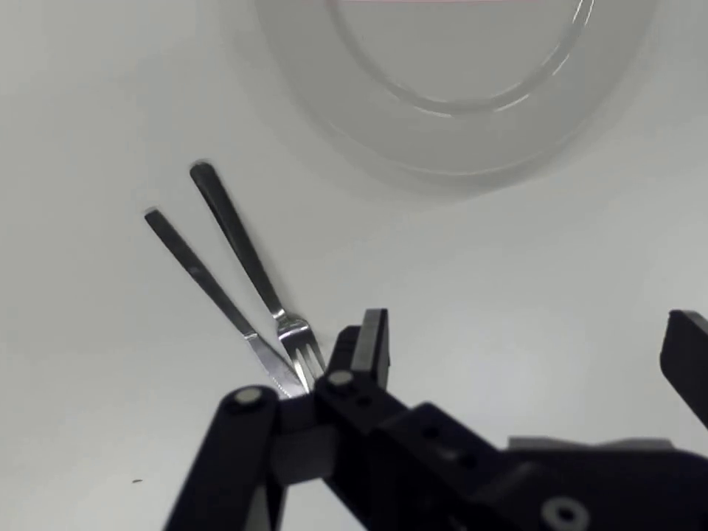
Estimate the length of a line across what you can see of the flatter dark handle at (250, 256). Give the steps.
Physical span ≈ 12.0 cm
Edge pixels: (197, 163), (282, 311)
Apparent span = √((282 - 197)² + (311 - 163)²) = 171 px
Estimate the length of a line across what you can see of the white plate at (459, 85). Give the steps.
Physical span ≈ 22.4 cm
Edge pixels: (291, 87), (613, 87)
Apparent span = 613 - 291 = 322 px
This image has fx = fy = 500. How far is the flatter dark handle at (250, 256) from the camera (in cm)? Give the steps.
Depth = focal length · physical span / apparent span = 500 · 12.0 / 171 = 35.1 cm
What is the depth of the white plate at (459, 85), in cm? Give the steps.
Depth = focal length · physical span / apparent span = 500 · 22.4 / 322 = 34.8 cm
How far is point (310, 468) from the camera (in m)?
0.11
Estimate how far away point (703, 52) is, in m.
0.38
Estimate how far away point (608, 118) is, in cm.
37.1
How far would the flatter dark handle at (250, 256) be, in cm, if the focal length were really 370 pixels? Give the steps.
Depth = focal length · physical span / apparent span = 370 · 12.0 / 171 = 26.0 cm
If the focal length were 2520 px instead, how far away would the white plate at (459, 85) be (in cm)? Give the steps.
Depth = focal length · physical span / apparent span = 2520 · 22.4 / 322 = 175.3 cm
